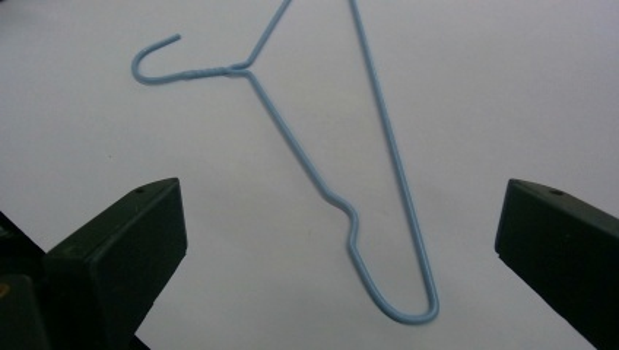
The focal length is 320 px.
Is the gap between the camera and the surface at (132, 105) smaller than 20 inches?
Yes.
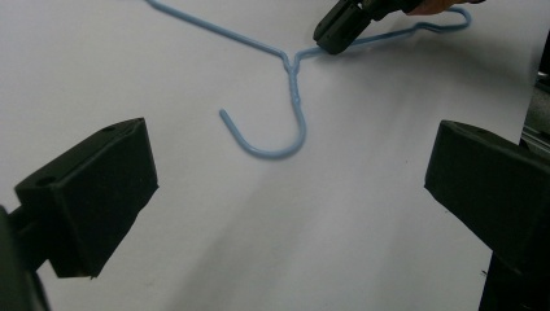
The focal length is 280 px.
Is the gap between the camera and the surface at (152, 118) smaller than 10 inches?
Yes.
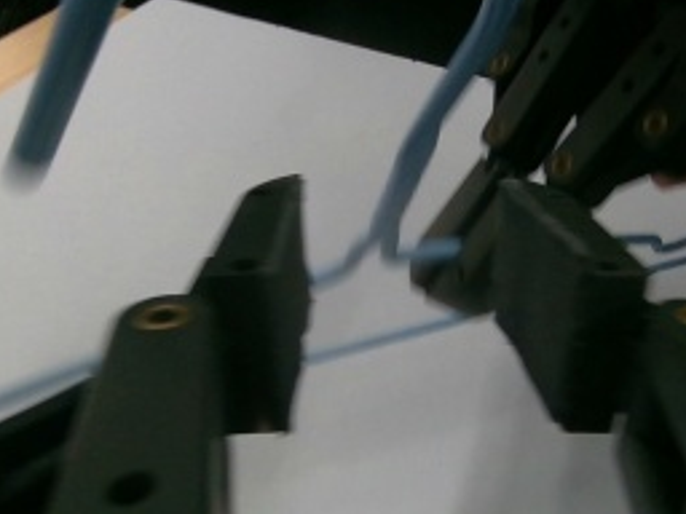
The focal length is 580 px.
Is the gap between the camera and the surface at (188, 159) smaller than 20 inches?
Yes.
